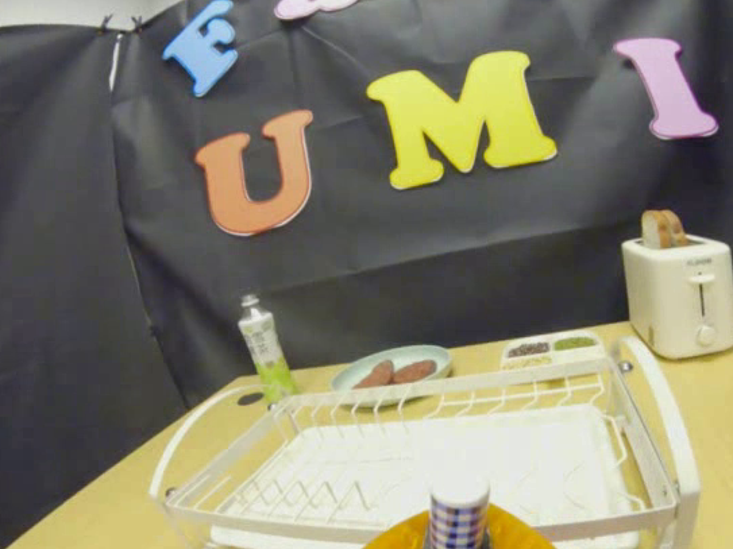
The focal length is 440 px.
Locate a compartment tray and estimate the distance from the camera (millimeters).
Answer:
[551, 350], 650 millimeters

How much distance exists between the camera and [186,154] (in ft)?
3.431

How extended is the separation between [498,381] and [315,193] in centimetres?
66.8

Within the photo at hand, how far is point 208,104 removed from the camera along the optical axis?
1.012m

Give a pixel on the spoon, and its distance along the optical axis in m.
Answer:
(456, 519), 0.085 m

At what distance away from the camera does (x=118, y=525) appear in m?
0.389

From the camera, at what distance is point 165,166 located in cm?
104.7

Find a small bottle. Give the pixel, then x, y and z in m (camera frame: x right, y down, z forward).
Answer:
(265, 350), at (-0.177, 0.141, 0.724)

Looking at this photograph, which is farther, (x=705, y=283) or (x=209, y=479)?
(x=705, y=283)

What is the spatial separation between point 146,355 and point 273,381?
1.673 feet

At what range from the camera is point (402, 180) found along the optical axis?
909 mm

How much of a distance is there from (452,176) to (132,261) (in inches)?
33.54

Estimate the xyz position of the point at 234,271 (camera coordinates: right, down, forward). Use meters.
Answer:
(-0.328, -0.017, 1.042)

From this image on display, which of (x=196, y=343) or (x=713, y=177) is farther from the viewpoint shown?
(x=196, y=343)

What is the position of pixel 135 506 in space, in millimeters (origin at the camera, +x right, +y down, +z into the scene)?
(-332, 322, 436)

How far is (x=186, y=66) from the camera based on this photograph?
3.347 ft

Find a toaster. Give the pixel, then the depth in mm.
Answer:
(681, 296), 451 mm

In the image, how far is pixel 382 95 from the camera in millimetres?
900

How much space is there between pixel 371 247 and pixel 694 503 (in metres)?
0.830

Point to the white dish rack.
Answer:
(645,453)

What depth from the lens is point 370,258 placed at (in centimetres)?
93.9

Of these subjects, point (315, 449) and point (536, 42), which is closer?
point (315, 449)
